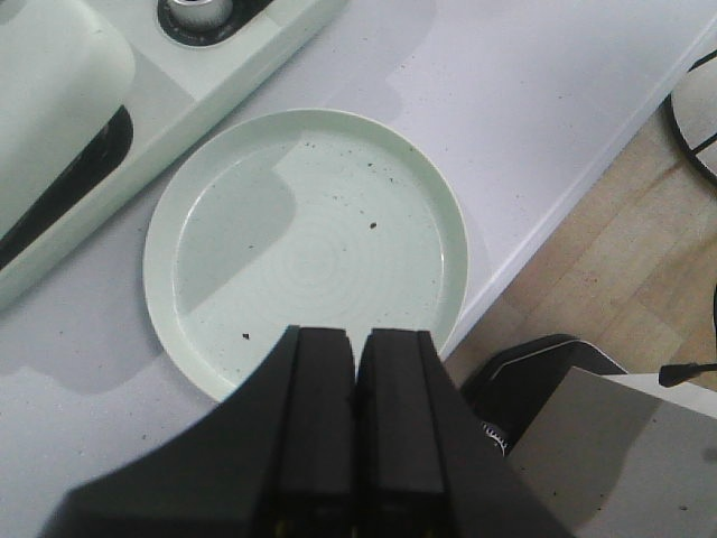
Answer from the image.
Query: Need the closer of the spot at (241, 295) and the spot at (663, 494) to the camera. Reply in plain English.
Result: Closer: the spot at (241, 295)
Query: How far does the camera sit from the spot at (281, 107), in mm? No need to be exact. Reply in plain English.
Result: About 361 mm from the camera.
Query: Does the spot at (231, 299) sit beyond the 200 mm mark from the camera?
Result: yes
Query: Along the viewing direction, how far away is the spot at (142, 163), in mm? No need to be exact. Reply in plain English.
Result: Looks like 295 mm.
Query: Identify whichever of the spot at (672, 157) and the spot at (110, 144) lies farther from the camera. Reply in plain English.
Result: The spot at (672, 157) is more distant.
